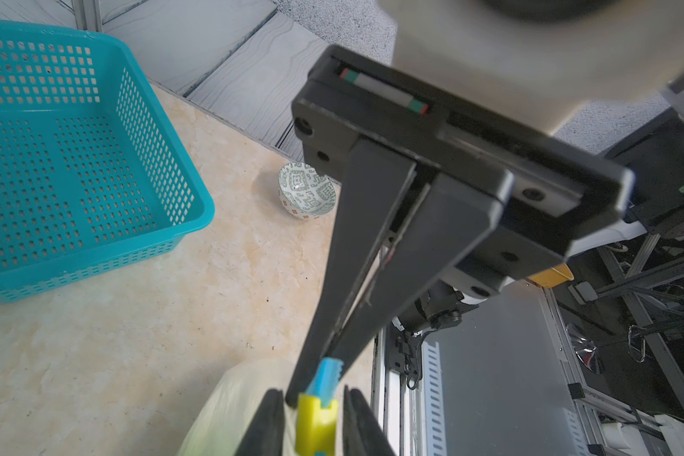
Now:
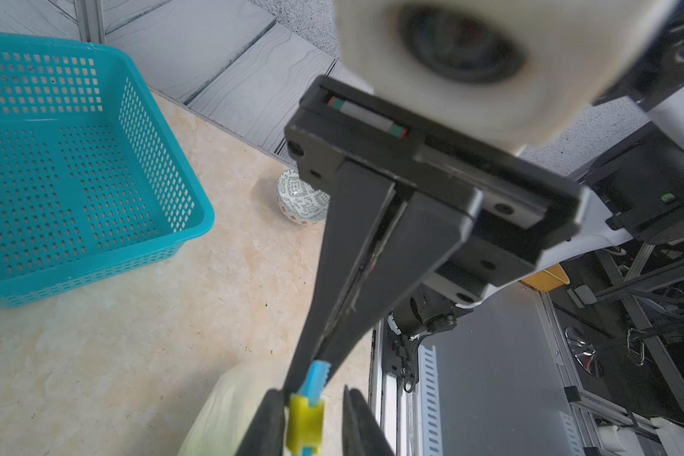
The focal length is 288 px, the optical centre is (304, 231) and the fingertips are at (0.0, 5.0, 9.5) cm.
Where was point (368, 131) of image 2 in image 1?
[385, 106]
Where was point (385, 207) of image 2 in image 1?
[405, 190]
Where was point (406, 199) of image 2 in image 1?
[428, 182]
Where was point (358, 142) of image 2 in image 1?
[375, 117]
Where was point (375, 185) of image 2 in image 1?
[394, 166]
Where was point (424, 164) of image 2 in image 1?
[447, 143]
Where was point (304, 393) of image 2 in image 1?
[315, 393]
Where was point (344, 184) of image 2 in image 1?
[358, 166]
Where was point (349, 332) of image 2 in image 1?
[363, 328]
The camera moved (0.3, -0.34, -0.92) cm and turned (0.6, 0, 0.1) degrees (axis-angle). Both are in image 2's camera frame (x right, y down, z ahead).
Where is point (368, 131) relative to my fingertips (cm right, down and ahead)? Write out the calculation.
Match in image 1: (385, 106)
Lens distortion: small
With the camera's turn undone = (385, 106) rotated by (-0.6, 0, -0.1) degrees = (384, 109)
Parallax in y = 109 - 131 = -22 px
Pixels from centre = 109 - 231 = -122 px
Depth = (focal length * move down - pixels from centre * move ahead) / parallax = (288 * (-0.34) - (-122) * (-0.92)) / (-22) = (-97.92 - 112.24) / (-22) = -210.16 / (-22) = 9.6 cm
Right of the camera: about 2.1 cm
Down from the camera: about -3.1 cm
From the fingertips = (right, down, depth) - fingertips = (2.1, -3.1, 9.6) - (0.0, 5.0, 9.5) = (2.1, -8.1, 0.1) cm
Would closing now pinch that exact spot? no
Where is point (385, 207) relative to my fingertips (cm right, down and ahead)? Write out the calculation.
Match in image 1: (405, 190)
Lens distortion: small
With the camera's turn undone = (405, 190) rotated by (-0.6, 0, -0.1) degrees = (405, 193)
Parallax in x = 405 - 385 = 20 px
Pixels from centre = 405 - 304 = 101 px
Depth = (focal length * move right - pixels from centre * move ahead) / parallax = (288 * 0.3 - 101 * (-0.92)) / 20 = (86.4 - (-92.92)) / 20 = 179.32 / 20 = 9.0 cm
Right of the camera = (x - centre x) * depth / focal length = (385 - 304) * 9.0 / 288 = 2.5 cm
Down from the camera = (y - centre y) * depth / focal length = (207 - 231) * 9.0 / 288 = -0.8 cm
From the fingertips = (right, down, depth) - fingertips = (2.5, -0.8, 9.0) - (0.0, 5.0, 9.5) = (2.5, -5.8, -0.5) cm
Would closing now pinch that exact spot? no
